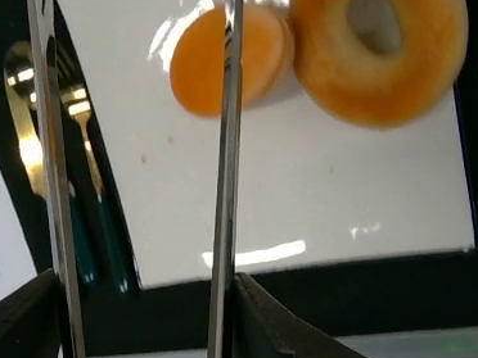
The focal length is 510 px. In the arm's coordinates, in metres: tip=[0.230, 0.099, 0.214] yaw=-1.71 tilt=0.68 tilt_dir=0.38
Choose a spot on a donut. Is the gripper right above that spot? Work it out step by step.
Donut: pixel (374, 87)
Spot straight below the gripper: (269, 169)
Gap right in the image ~ 0.056 m
Gap up in the image ~ 0.051 m
Image right, in the arm's axes = (cos(yaw), sin(yaw)) = (cos(-1.71), sin(-1.71)) = (-0.139, -0.990)
Image up, in the arm's axes = (-sin(yaw), cos(yaw)) = (0.990, -0.139)
Move = gap right * image right + gap up * image up = 0.056 * (-0.139, -0.990) + 0.051 * (0.990, -0.139) = (0.043, -0.063) m
New position = tip + move = (0.230, 0.099) + (0.043, -0.063) = (0.273, 0.036) m
Length of the move = sqrt(0.043**2 + (-0.063)**2) = 0.076 m
Lined up (within 0.02 m)? 0.076 >= 0.02, so no
